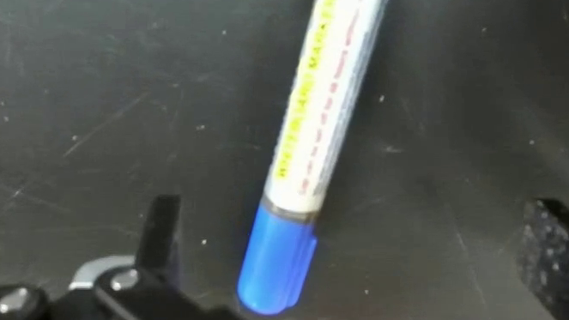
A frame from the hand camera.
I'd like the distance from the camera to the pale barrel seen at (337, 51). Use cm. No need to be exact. 16
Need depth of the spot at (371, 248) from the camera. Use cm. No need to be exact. 21
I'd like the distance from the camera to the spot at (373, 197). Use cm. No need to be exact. 20
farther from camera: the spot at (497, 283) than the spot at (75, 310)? yes
